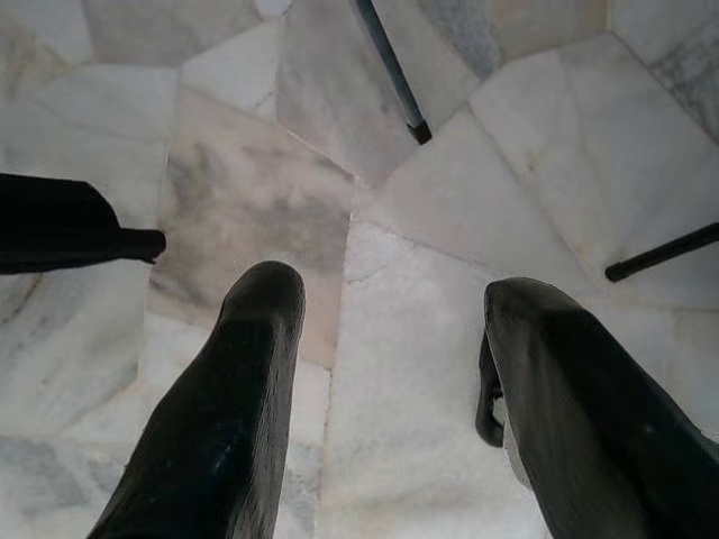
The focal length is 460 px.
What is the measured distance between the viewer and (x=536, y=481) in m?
0.078

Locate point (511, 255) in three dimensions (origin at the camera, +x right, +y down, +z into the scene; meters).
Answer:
(0.216, -0.020, 0.651)

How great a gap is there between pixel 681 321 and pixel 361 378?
0.454 metres

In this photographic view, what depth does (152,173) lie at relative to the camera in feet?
2.369

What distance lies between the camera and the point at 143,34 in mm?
766

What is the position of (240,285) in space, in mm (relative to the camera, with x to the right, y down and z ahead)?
(-23, 3, 88)

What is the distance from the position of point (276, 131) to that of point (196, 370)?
27.01 inches

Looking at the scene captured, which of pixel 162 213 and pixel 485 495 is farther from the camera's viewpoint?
pixel 162 213

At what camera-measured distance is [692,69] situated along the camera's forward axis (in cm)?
65.4

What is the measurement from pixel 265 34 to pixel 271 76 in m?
0.074

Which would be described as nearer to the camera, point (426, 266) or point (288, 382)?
point (288, 382)

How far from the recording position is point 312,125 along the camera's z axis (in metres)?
0.696

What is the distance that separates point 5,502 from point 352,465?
0.552 meters

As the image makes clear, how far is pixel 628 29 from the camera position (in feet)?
2.189

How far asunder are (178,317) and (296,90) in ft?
1.299

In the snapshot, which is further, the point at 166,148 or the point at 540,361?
the point at 166,148

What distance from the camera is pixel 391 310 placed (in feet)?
2.160

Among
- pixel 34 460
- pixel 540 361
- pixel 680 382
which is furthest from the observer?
pixel 34 460

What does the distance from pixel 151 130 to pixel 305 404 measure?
1.647 ft

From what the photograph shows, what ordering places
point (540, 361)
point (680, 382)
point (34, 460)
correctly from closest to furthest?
point (540, 361) < point (680, 382) < point (34, 460)

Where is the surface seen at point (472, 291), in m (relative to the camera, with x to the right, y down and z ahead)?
(0.159, 0.031, 0.651)

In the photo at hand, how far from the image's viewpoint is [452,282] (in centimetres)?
65.4

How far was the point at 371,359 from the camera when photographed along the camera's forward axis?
654 millimetres
